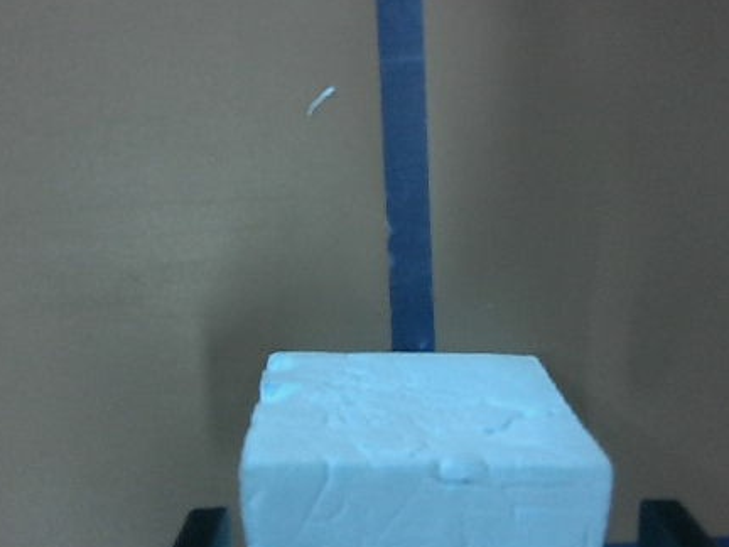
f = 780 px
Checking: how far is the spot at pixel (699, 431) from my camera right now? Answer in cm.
18.5 cm
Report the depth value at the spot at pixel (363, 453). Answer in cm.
12.5 cm
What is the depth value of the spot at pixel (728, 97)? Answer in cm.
16.8 cm
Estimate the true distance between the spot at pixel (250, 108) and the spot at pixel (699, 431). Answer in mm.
128 mm
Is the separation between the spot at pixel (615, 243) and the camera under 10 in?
Yes
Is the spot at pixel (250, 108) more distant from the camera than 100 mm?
Yes
